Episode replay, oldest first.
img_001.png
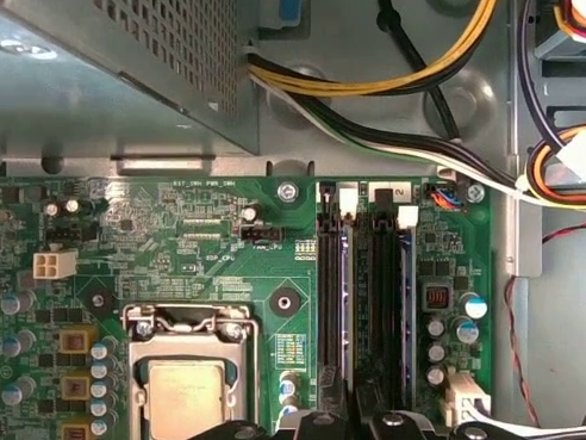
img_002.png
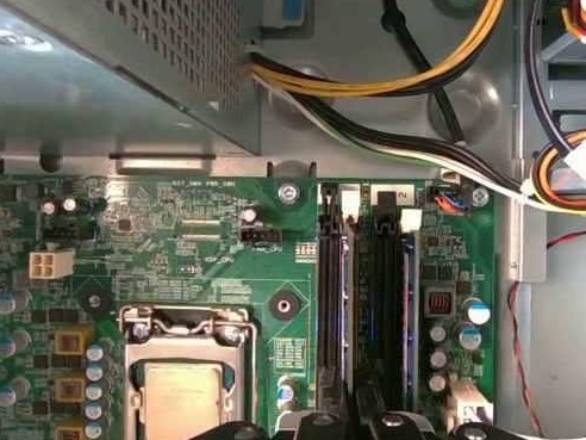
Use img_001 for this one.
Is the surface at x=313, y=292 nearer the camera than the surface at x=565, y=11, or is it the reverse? the surface at x=565, y=11
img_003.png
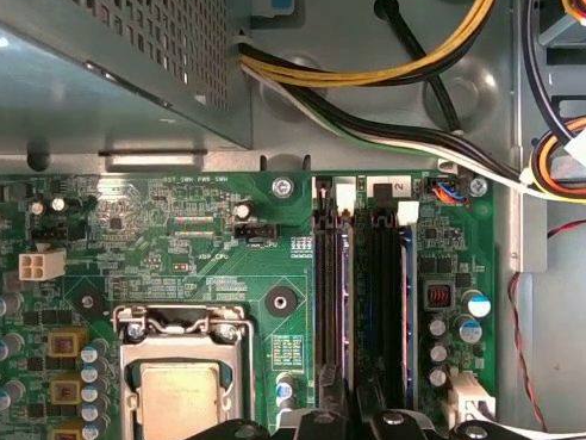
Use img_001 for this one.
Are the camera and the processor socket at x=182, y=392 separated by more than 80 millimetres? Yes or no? yes
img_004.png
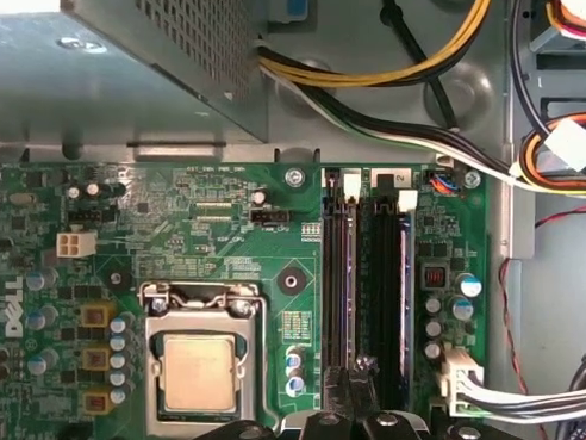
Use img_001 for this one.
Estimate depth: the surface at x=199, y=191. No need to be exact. 189 millimetres
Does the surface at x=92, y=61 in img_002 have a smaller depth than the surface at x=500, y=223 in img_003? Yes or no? yes
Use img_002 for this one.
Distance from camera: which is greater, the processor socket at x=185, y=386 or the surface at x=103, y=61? the processor socket at x=185, y=386
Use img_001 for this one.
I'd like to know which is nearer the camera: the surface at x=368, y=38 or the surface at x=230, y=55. the surface at x=230, y=55
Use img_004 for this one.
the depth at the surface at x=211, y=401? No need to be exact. 199 millimetres
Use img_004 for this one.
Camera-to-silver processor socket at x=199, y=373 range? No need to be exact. 199 millimetres
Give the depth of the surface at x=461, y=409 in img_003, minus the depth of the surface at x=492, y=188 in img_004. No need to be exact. -41 millimetres
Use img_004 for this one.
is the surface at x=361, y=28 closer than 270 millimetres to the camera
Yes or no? yes
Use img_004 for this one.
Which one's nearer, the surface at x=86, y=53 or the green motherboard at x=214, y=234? the surface at x=86, y=53
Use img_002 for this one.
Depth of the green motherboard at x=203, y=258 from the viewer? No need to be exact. 187 millimetres
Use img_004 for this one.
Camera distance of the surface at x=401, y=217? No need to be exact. 179 millimetres
